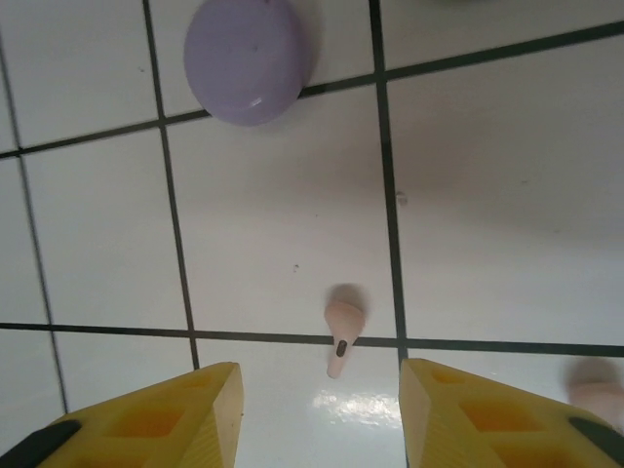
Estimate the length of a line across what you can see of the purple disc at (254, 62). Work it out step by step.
Real size ≈ 4.8 cm
Edge pixels: (184, 62), (308, 62)
Size in pixels = 308 − 184 = 124 px
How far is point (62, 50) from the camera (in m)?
0.189
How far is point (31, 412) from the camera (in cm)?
23.9
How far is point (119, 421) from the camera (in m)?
0.065
